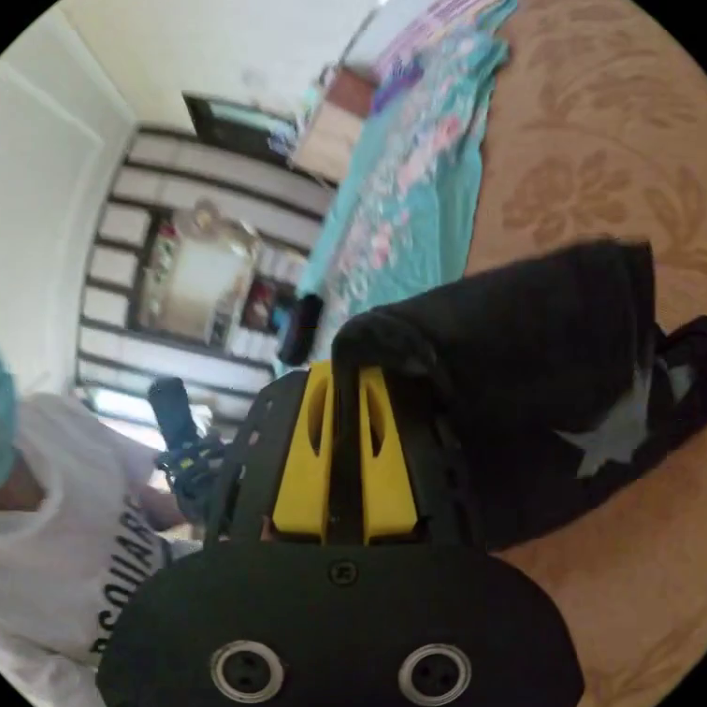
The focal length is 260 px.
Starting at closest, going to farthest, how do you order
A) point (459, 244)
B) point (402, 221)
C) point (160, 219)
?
1. point (459, 244)
2. point (402, 221)
3. point (160, 219)

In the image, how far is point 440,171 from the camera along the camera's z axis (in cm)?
60.7

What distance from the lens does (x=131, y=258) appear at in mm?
3194

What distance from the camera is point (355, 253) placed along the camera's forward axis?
1018 millimetres

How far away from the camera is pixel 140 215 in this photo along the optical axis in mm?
3042

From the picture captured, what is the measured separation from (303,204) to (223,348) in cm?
285.7

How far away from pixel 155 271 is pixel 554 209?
4.830 metres

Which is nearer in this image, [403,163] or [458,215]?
[458,215]

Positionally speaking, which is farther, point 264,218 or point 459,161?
point 264,218

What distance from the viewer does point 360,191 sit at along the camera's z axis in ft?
3.992

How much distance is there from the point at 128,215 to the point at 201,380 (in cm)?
317.4

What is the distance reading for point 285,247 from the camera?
416.1 centimetres

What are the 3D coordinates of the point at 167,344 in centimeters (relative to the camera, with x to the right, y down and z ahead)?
(-321.6, -19.5, 389.0)

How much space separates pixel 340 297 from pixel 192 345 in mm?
4116

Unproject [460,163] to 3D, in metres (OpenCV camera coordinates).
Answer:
(0.281, -0.495, 0.556)

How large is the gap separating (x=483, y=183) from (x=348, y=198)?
1082 mm

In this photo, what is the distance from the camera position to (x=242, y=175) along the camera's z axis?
136.75 inches

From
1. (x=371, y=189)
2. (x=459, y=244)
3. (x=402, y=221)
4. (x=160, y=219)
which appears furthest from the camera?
(x=160, y=219)

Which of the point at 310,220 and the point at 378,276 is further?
the point at 310,220

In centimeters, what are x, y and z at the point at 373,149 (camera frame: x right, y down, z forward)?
(12.6, -116.5, 125.3)

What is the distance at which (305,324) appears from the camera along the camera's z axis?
3.912 ft

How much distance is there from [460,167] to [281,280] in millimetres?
4192

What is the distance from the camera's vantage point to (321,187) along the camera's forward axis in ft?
13.094
